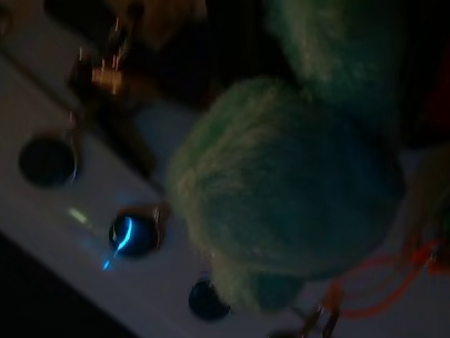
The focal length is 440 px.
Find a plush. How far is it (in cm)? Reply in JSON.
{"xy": [288, 189], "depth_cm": 6.3}
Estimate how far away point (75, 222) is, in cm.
19.0
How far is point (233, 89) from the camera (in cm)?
7.0
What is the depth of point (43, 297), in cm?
20.1
